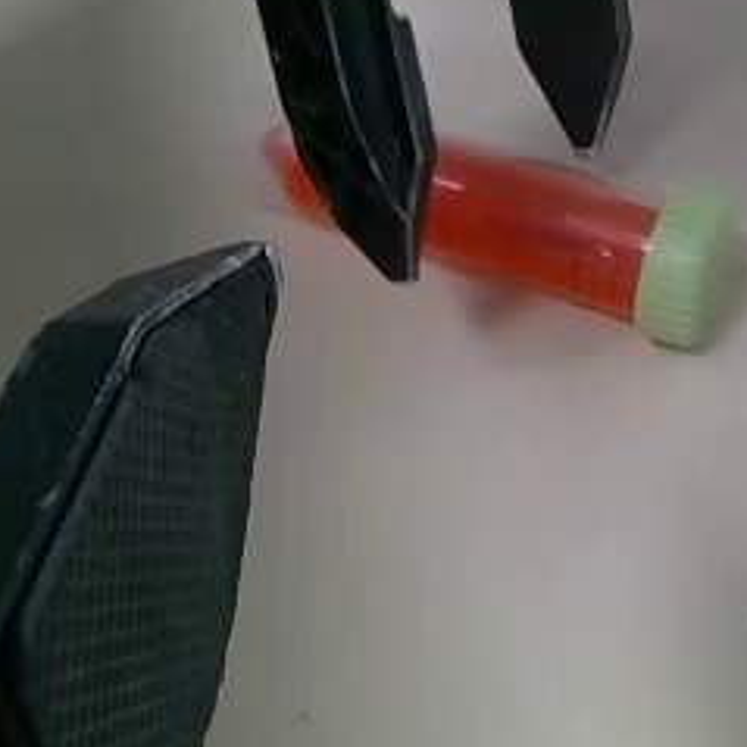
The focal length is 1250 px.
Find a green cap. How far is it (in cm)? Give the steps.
Location: (679, 298)
Edge pixels: (668, 343), (706, 192)
Span in pixels = √((706 - 668)² + (343 - 192)²) = 156 px
Actual span ≈ 3.2 cm
Distance from the camera = focal length · actual span / span in pixels = 1250 · 3.2 / 156 = 25.6 cm
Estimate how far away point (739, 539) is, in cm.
22.8
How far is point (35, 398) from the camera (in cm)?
6.8
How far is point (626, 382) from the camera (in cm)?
25.4
